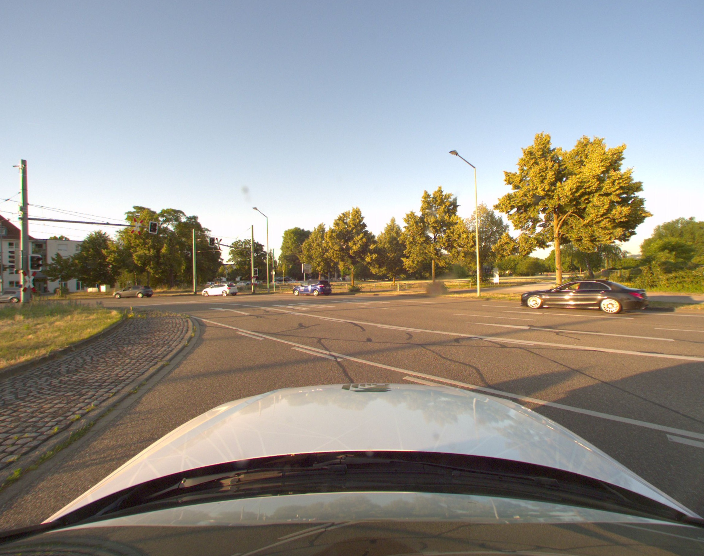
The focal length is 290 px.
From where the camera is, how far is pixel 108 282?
158 ft

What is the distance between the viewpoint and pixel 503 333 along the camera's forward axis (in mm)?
7846

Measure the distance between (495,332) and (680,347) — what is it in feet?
11.7

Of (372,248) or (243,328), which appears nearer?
(243,328)

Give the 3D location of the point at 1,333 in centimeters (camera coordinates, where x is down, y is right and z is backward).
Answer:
(150, -956, -838)

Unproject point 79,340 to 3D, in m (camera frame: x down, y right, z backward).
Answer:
(1.41, -6.26, -6.98)

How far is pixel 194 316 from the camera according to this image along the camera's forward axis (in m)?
13.0

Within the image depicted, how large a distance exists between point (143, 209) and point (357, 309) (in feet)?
151

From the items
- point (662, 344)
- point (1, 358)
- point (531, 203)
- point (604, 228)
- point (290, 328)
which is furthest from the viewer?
point (531, 203)

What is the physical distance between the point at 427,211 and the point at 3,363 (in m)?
26.6

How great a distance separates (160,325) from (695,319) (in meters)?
18.3

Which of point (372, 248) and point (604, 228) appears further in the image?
point (372, 248)

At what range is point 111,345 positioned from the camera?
6798mm

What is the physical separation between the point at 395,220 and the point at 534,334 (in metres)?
33.0

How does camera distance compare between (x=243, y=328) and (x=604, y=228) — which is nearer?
(x=243, y=328)

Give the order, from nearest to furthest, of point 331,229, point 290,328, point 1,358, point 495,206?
point 1,358, point 290,328, point 495,206, point 331,229

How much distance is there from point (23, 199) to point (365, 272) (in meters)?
63.6

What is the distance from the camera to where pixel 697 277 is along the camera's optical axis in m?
19.8

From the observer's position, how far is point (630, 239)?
17.3 metres

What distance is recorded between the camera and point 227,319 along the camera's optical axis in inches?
461

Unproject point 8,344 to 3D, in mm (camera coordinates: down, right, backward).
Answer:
(1412, -7318, -6541)

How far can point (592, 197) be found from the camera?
1480cm

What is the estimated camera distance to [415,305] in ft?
55.4
